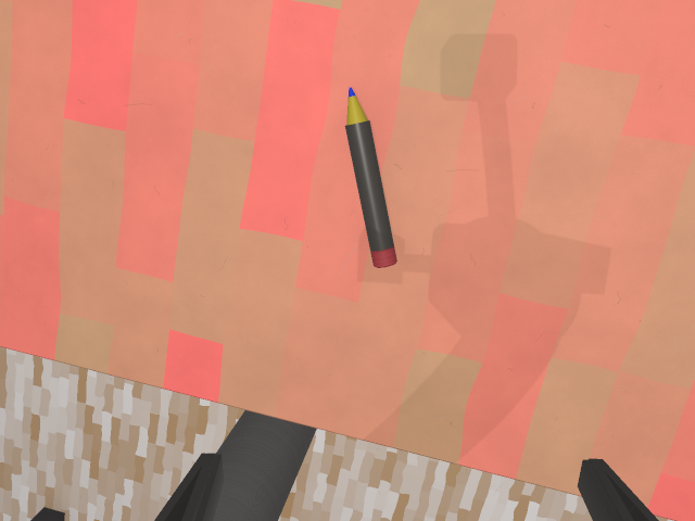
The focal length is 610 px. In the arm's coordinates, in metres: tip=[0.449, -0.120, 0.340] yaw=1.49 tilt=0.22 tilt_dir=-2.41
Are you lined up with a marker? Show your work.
Marker: pixel (369, 185)
Where the gripper would land: (436, 229)
Offset right in the image ~ -0.045 m
Offset up in the image ~ 0.031 m
Image right, in the arm's axes = (cos(yaw), sin(yaw)) = (cos(1.49), sin(1.49)) = (0.081, 0.997)
Image up, in the arm's axes = (-sin(yaw), cos(yaw)) = (-0.997, 0.081)
Move = offset right * image right + offset up * image up = -0.045 * (0.081, 0.997) + 0.031 * (-0.997, 0.081) = (-0.035, -0.042) m
Target = tip + move = (0.449, -0.120) + (-0.035, -0.042) = (0.414, -0.162) m
Distance to move = sqrt((-0.035)**2 + (-0.042)**2) = 0.055 m
Lined up (within 0.02 m)? 0.055 >= 0.02, so no
